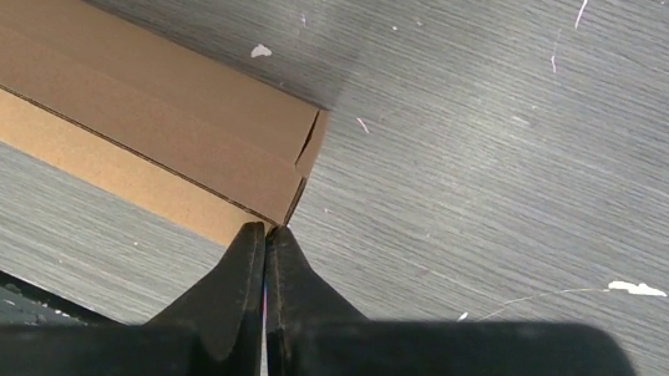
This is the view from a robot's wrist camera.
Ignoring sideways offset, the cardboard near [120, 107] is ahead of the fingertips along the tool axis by 1.5in.
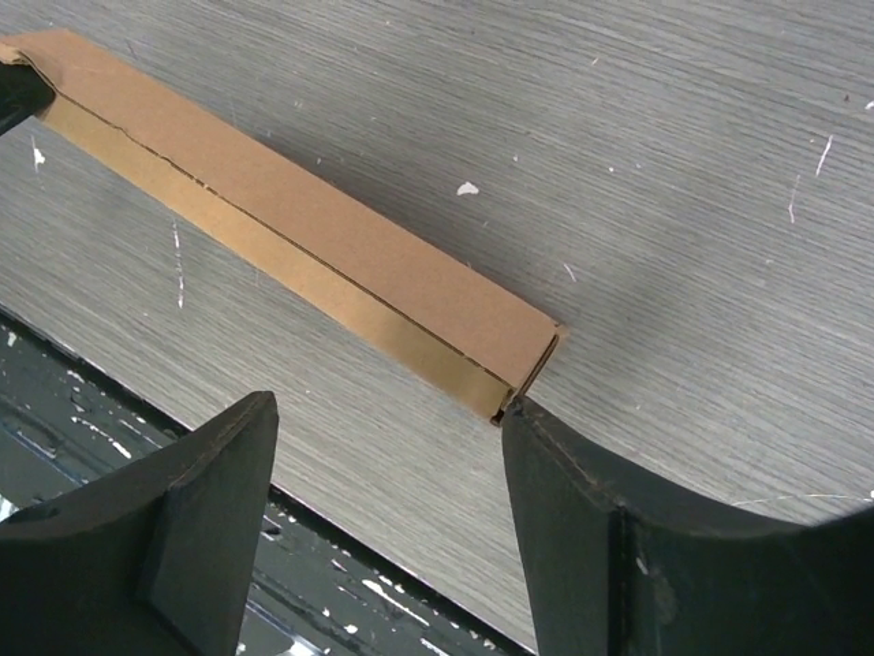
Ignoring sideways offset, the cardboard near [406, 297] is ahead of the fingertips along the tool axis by 1.1in.
